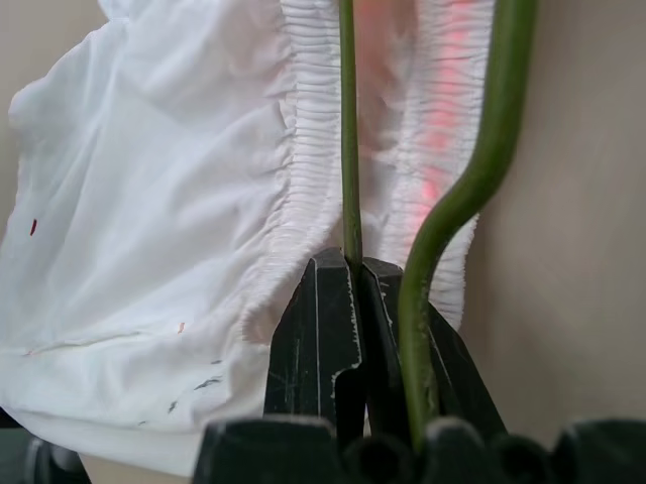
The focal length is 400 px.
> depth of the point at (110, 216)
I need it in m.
0.239 m
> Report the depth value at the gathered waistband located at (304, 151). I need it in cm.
13.4 cm
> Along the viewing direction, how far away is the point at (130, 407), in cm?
18.6 cm
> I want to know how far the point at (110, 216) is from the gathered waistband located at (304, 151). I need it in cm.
16.1 cm
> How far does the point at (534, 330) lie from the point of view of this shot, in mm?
118 mm
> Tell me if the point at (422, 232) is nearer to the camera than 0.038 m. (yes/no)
no
